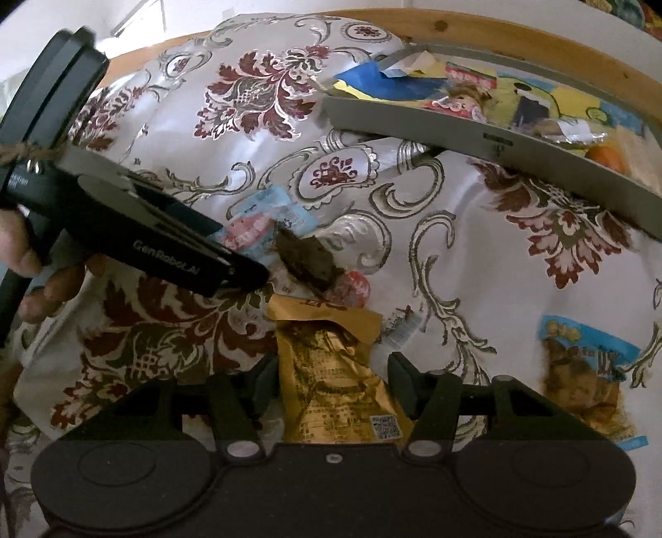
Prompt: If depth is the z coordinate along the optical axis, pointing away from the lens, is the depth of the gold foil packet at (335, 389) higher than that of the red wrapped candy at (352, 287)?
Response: no

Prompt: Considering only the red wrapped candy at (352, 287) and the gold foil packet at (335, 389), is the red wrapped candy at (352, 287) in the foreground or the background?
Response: the background

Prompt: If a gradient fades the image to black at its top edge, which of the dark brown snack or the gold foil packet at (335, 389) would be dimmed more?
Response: the dark brown snack

